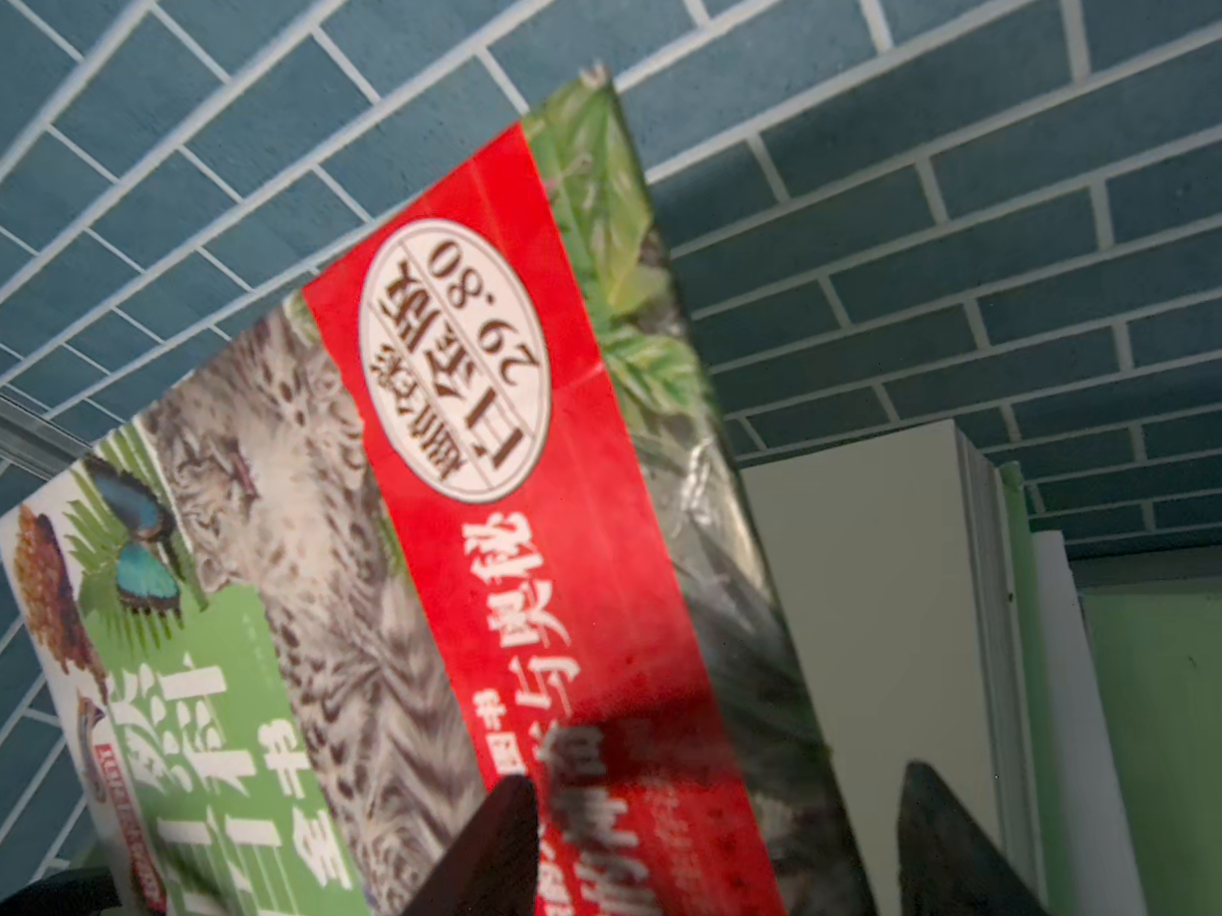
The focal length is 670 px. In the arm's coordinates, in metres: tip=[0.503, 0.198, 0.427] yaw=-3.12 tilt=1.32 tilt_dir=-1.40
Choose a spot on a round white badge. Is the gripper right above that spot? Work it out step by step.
Round white badge: at (451, 326)
Spot straight below the gripper: (694, 805)
Gap right in the image ≈ -0.009 m
Gap up in the image ≈ 0.046 m
Image right, in the arm's axes = (cos(yaw), sin(yaw)) = (cos(-3.12), sin(-3.12)) = (-1.000, -0.022)
Image up, in the arm's axes = (-sin(yaw), cos(yaw)) = (0.022, -1.000)
Move = gap right · image right + gap up · image up = -0.009 · (-1.000, -0.022) + 0.046 · (0.022, -1.000) = (0.010, -0.046) m
Target = tip + move = (0.503, 0.198) + (0.010, -0.046) = (0.513, 0.152) m
Distance to move = √(0.010² + (-0.046)²) = 0.047 m
Lined up (within 0.02 m)? 0.047 ≥ 0.02, so no
